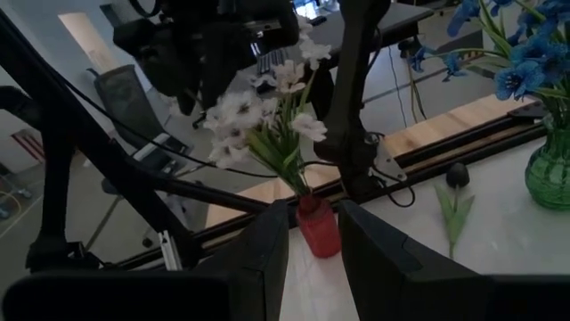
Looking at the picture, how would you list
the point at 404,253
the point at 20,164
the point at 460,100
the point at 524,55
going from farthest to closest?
the point at 20,164 > the point at 460,100 > the point at 524,55 > the point at 404,253

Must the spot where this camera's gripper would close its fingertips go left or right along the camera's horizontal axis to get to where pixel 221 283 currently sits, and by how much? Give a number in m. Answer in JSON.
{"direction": "left", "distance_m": 0.019}

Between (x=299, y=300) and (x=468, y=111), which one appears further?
(x=468, y=111)

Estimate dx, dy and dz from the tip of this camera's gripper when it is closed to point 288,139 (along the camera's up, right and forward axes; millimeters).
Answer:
(45, -10, 237)

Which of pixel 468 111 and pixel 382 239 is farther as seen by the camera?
pixel 468 111

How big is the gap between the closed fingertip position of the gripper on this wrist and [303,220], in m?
0.34

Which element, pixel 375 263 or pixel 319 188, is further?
pixel 319 188

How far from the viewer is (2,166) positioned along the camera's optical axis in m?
4.61

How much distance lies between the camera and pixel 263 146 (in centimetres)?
33.5

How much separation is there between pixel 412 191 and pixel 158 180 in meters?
0.44

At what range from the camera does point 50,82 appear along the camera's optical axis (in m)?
0.38

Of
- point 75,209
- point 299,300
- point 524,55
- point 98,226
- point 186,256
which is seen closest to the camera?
point 524,55

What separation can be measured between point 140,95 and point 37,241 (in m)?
1.54

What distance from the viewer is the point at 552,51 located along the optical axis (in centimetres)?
25.8

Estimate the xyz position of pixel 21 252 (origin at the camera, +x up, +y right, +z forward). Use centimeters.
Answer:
(-88.2, -258.5, 280.2)

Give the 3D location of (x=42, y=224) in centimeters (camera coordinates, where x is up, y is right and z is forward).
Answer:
(-12.2, -48.0, 56.3)

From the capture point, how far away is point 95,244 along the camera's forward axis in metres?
2.44

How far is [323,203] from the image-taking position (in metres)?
0.45

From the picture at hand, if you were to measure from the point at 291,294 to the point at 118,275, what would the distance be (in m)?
0.46

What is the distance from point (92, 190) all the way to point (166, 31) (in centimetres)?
389.3

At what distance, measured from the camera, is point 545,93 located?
26.7 cm

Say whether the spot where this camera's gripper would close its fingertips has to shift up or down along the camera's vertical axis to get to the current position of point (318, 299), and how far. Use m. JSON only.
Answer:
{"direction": "down", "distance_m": 0.186}

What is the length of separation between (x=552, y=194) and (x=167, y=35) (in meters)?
0.52

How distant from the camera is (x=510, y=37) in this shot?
30.6 centimetres

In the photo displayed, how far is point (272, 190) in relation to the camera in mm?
686

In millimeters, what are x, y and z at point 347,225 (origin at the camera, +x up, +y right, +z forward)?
(-20, 19, 92)
